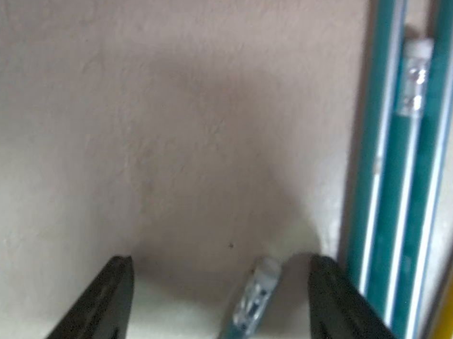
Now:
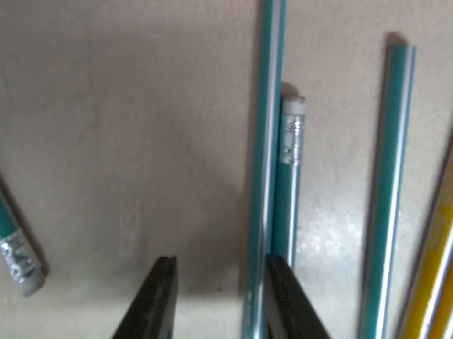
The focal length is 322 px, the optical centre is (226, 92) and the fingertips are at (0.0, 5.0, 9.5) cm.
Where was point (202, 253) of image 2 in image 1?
[214, 204]
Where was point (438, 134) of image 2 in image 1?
out of view
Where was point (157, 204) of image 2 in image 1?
[165, 146]
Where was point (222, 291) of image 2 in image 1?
[233, 247]
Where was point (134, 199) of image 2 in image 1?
[140, 140]
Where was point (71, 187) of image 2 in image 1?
[74, 125]
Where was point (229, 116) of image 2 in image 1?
[247, 50]
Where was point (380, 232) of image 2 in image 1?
[420, 191]
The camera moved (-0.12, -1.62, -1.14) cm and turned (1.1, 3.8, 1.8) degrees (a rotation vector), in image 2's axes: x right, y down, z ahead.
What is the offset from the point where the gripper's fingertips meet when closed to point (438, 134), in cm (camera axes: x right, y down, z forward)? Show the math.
In image 1: out of view, so can't triangulate
Depth ≈ 10.1 cm
Right of the camera = (x − centre x) × depth ÷ focal length = (438 − 226) × 10.1 ÷ 322 = 6.6 cm
Down from the camera = (y − centre y) × depth ÷ focal length = (134 − 92) × 10.1 ÷ 322 = 1.3 cm
From the fingertips = (right, down, depth) − fingertips = (6.6, 1.3, 10.1) − (0.0, 5.0, 9.5) = (6.6, -3.7, 0.6) cm
Would the fingertips close on that exact spot? no
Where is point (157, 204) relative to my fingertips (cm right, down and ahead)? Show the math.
In image 1: (165, 146)
Lens distortion: small, but non-square pixels can throw off triangulation
Depth ≈ 10.2 cm
Right of the camera ≈ -2.2 cm
Down from the camera ≈ 3.3 cm
From the fingertips = (right, down, depth) − fingertips = (-2.2, 3.3, 10.2) − (0.0, 5.0, 9.5) = (-2.2, -1.7, 0.7) cm
Would the fingertips close on that exact spot? maybe
